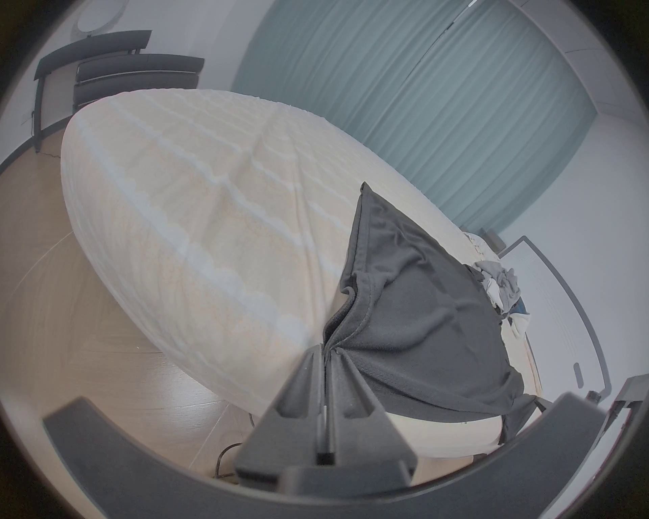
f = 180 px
Prompt: How far are the surface at [474, 184] and the surface at [353, 325] from each other? Tell me briefly.
Response: Around 1.951 m, point to point.

Prompt: Distance from camera: which is greater, the surface at [474, 184] or the surface at [353, 325]? Tell me briefly.
Response: The more distant is the surface at [474, 184].

Prompt: Is the surface at [198, 378] less than 0.06 m from the camera?
Response: no

Prompt: Relative to the camera, is the surface at [218, 306] nearer than the surface at [371, 165]?
Response: yes

Prompt: What's the distance to the surface at [433, 293] from the camera position? Tell me briefly.
Response: Looks like 0.236 m.

Prompt: Need depth of the surface at [169, 255] from the camera. Tell me briefly.
Response: About 0.100 m from the camera.

